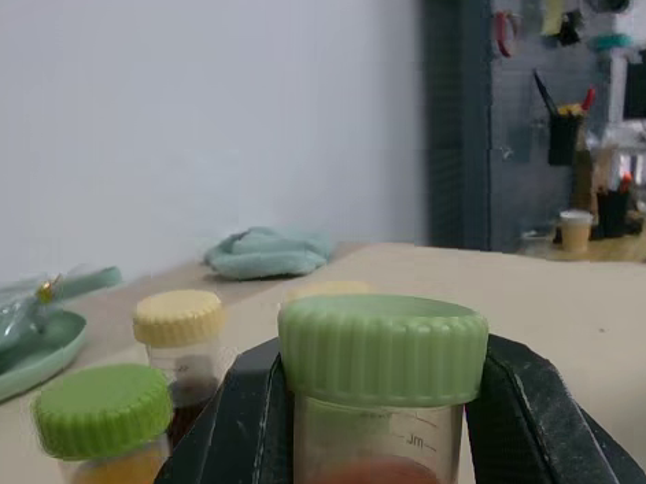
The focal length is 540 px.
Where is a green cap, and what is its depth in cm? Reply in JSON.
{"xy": [361, 350], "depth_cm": 7.7}
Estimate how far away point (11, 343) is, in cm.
42.9
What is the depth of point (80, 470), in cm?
13.1
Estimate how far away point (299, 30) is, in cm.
86.1
